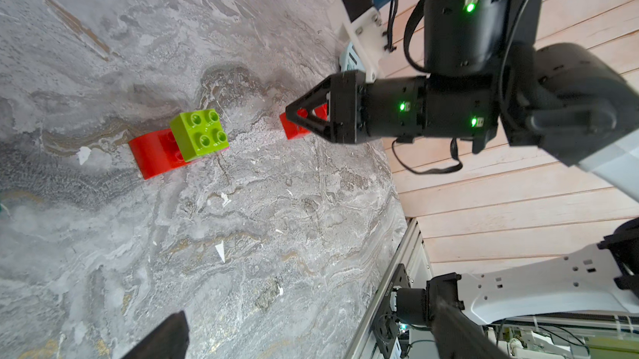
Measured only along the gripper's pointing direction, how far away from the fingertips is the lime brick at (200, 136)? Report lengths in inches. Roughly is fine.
Estimated 5 inches.
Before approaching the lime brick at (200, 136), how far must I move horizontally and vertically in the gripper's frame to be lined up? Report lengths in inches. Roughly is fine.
To center the lime brick at (200, 136) on the tool axis, the gripper moves 3 inches left and 1 inch up.
